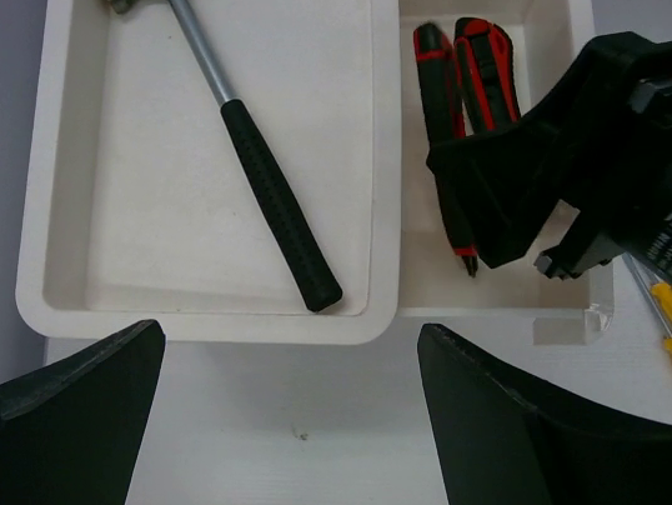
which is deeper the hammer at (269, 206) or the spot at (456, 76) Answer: spot at (456, 76)
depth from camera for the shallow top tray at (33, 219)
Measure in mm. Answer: 243
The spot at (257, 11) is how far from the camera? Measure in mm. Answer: 301
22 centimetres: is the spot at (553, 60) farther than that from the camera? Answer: Yes.
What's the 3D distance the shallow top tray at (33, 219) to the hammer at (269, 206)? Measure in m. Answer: 0.122
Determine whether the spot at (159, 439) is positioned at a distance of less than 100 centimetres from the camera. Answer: Yes.
